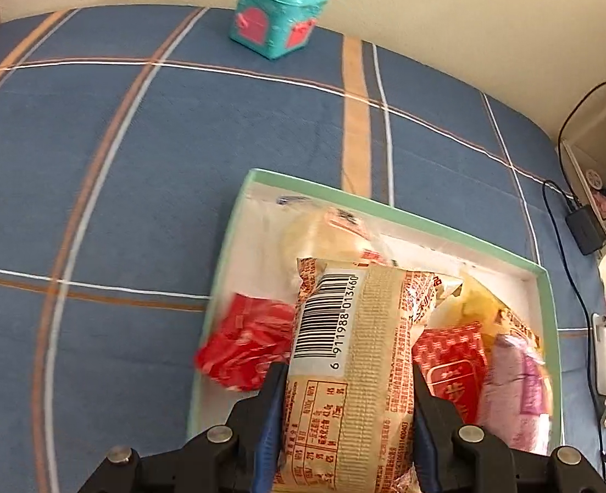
i need the depth for pixel (429,123)
352 millimeters.
Along the viewing direction, how far away is pixel (574,160)?
490 millimeters.
Is pixel (100,287) at a shallower depth than pixel (370,135)? Write 1 for yes and 0 for no.
1
